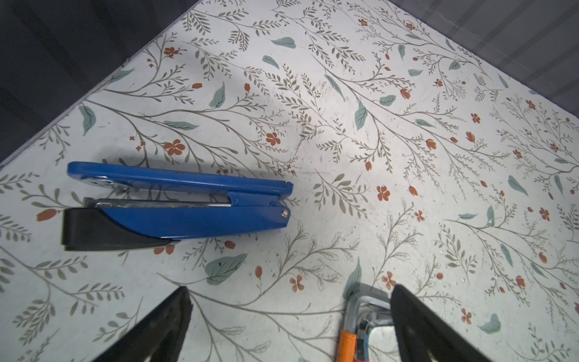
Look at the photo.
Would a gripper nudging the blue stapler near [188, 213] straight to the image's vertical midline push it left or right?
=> right
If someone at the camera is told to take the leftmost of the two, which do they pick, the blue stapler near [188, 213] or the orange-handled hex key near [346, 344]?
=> the blue stapler
